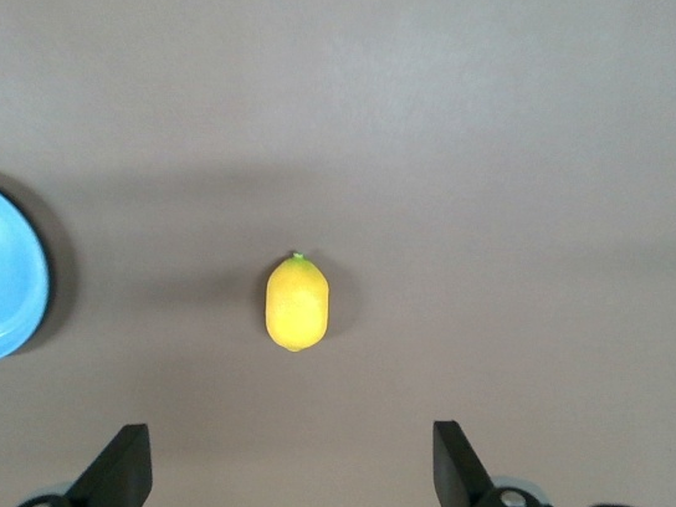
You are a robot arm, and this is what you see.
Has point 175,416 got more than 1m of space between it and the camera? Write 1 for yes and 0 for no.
0
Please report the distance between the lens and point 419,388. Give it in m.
Around 0.525m.
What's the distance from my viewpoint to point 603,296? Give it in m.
I'd say 0.500m.
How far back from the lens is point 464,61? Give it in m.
Close to 0.436m.
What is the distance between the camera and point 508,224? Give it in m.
The camera is 0.477m from point 508,224.
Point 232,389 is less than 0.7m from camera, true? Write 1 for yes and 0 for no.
1
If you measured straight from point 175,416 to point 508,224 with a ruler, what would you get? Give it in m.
About 0.410m, straight-line.
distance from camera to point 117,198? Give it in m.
0.461m, roughly.
